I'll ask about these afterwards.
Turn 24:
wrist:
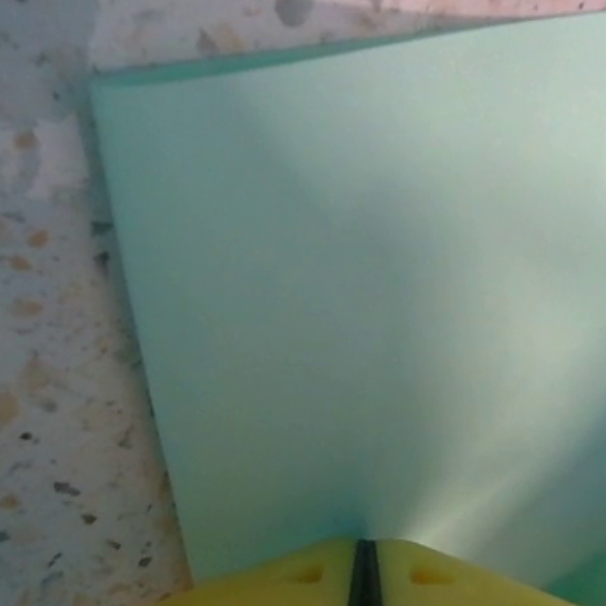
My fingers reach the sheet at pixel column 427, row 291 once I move 0.7 cm right, 4.0 cm up and 0.6 cm forward.
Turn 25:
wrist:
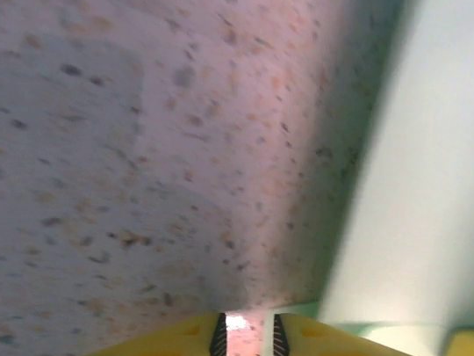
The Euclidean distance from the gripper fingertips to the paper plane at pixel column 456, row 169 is 9.2 cm.
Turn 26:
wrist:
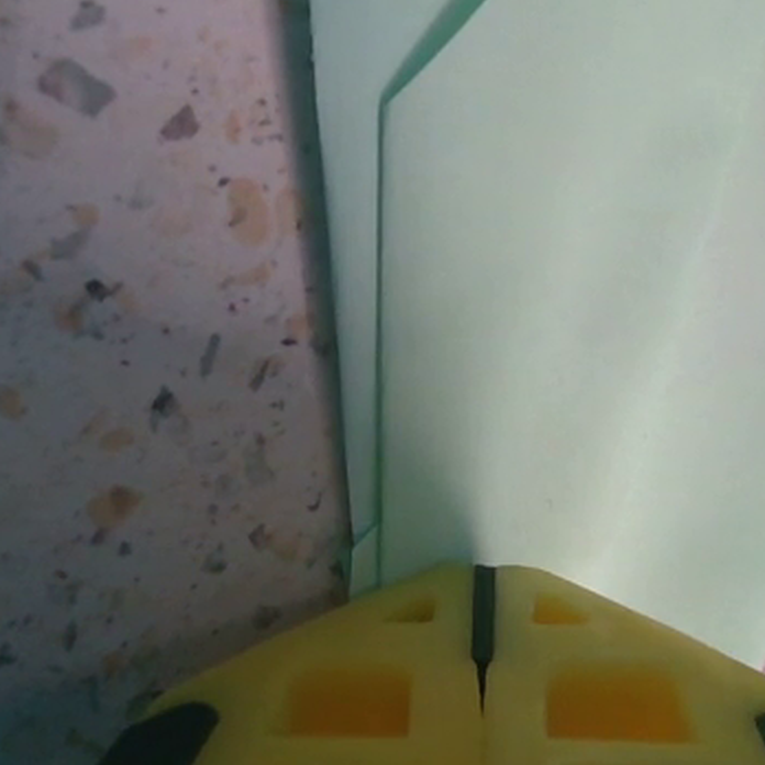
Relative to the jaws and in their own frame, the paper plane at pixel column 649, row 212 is 1.8 cm right, 3.7 cm up and 2.4 cm forward.
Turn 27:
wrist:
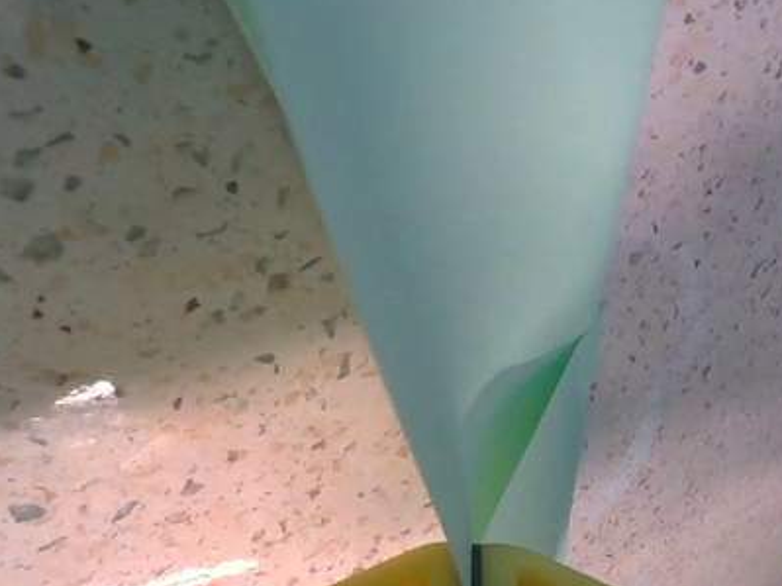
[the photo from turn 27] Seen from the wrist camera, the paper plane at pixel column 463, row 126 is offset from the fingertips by 0.2 cm left.
